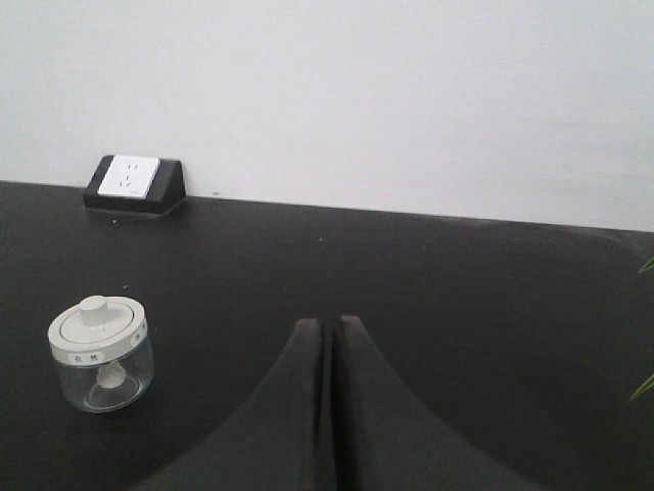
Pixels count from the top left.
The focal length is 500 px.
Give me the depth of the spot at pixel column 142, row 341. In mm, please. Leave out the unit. 453
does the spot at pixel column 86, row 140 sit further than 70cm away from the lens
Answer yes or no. Yes.
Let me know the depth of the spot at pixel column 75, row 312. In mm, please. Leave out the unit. 463
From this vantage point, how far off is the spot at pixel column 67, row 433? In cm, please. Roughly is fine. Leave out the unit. 44
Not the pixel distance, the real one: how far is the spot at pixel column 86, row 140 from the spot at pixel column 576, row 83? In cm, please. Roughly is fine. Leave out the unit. 83
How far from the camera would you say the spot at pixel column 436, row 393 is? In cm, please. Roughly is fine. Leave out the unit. 49
